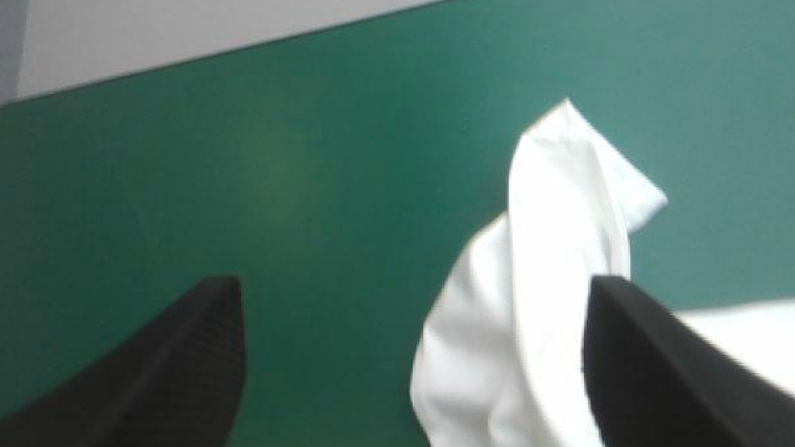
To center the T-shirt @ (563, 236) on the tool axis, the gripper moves 78 millimeters right and 89 millimeters down.
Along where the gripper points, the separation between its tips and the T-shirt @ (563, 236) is 196 millimeters.
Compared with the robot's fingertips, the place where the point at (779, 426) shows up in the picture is lower.
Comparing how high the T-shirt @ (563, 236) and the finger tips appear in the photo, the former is higher.
